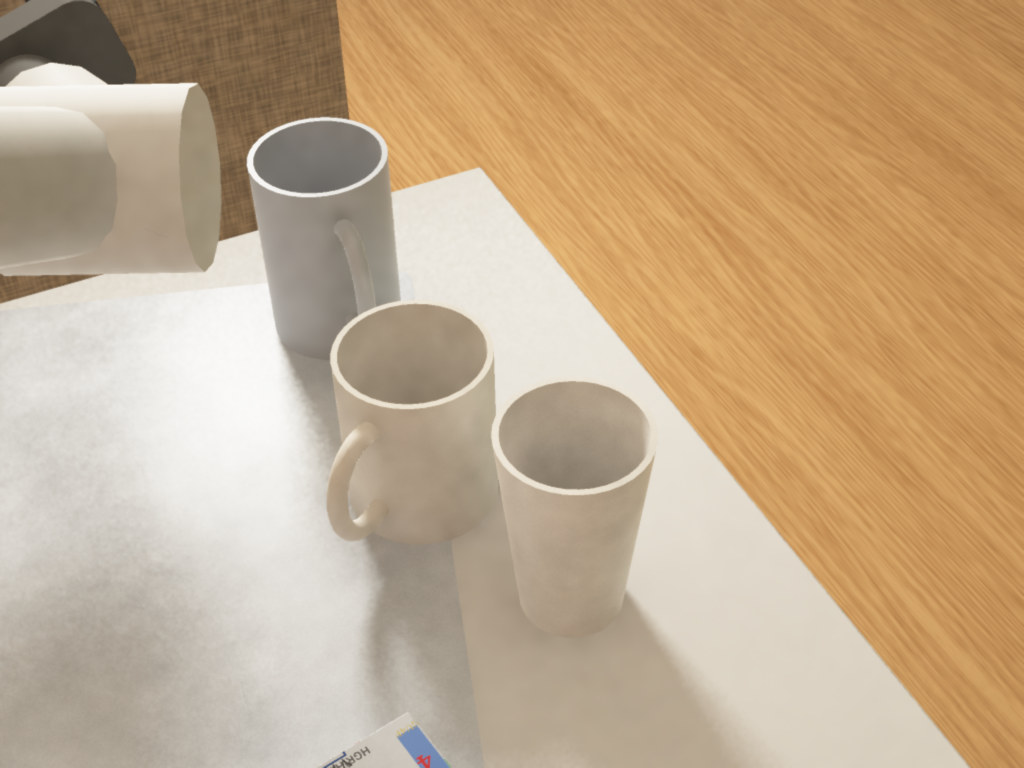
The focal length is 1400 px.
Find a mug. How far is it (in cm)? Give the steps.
Pixel: (324, 227)
Opposite edges: (262, 248), (393, 226)
Size in the image = √((393 - 262)² + (248 - 226)²) = 133 px
Actual size ≈ 7.3 cm
Distance from the camera = focal length · actual size / size in the image = 1400 · 7.3 / 133 = 76.8 cm
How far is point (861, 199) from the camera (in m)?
1.932
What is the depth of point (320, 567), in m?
0.694
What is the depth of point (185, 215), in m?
0.564
